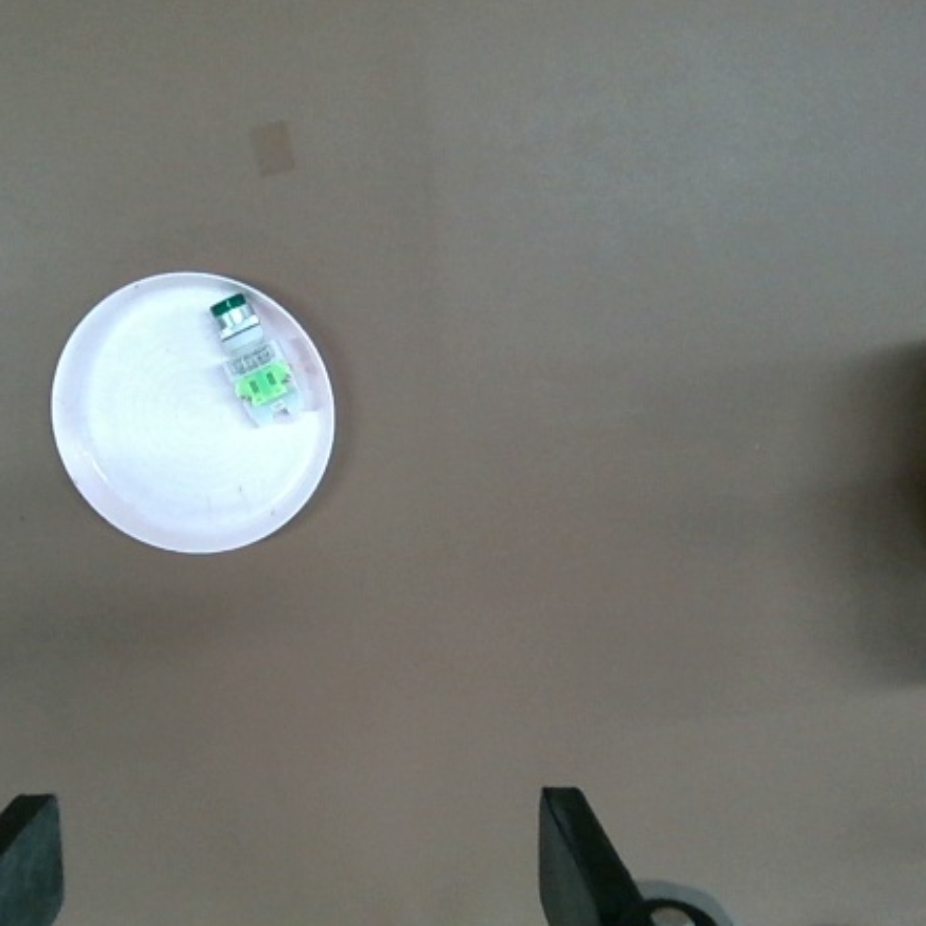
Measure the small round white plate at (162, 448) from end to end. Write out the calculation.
True span ≈ 18.4 cm
Edge pixels: (53, 413), (332, 413)
Span in the image = 332 - 53 = 279 px
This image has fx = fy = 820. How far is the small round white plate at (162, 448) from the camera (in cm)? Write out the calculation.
Distance from the camera = focal length × true span / span in the image = 820 × 18.4 / 279 = 54.1 cm
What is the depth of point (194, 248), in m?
0.525
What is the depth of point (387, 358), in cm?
54.3
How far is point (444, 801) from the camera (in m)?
0.622
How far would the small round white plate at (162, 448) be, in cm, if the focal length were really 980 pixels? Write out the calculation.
Distance from the camera = focal length × true span / span in the image = 980 × 18.4 / 279 = 64.6 cm
